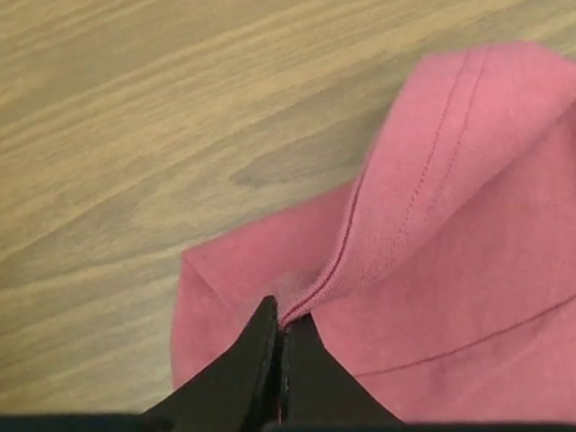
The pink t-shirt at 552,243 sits 209mm from the camera.
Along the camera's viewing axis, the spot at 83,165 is 245mm out.
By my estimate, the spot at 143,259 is 238mm from the camera.
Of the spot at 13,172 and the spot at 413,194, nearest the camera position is the spot at 413,194.
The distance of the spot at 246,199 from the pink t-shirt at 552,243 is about 113mm.
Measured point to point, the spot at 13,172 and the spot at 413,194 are 163mm apart.
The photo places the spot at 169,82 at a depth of 242mm.
